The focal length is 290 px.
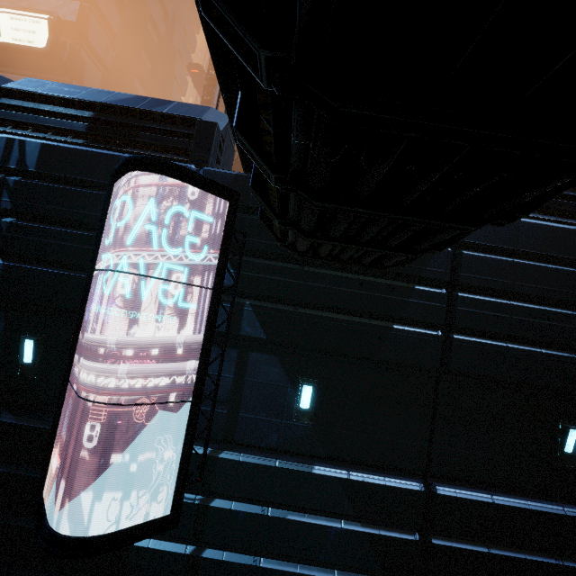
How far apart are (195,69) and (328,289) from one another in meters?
34.1

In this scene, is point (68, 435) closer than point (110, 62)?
Yes

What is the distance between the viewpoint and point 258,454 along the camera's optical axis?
6.05 metres

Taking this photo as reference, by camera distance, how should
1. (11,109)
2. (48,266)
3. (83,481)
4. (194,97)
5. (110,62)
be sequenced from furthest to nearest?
(194,97)
(110,62)
(11,109)
(48,266)
(83,481)

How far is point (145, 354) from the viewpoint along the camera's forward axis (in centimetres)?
628

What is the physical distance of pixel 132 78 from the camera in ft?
86.3

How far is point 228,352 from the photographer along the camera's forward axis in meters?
6.30

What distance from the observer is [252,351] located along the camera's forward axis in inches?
249

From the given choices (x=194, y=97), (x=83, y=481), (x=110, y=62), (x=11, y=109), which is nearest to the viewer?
(x=83, y=481)

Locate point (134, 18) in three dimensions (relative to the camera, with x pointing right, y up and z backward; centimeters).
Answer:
(-1345, 2363, -2525)

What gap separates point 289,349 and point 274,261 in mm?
1972

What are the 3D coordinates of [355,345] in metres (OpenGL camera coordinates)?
(1.45, -1.22, -6.14)

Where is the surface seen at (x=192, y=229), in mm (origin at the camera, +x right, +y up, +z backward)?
(-2111, 1298, -6344)

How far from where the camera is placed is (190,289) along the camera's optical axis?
21.1 feet

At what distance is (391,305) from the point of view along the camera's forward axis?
623 centimetres

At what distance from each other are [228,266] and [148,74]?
108 feet

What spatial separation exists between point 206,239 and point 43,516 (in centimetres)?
565

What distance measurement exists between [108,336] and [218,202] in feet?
12.5

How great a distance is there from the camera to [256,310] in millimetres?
6188

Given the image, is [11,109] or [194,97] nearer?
[11,109]

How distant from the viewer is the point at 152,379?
245 inches

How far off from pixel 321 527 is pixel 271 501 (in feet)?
3.70

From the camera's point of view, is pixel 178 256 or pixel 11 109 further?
pixel 11 109
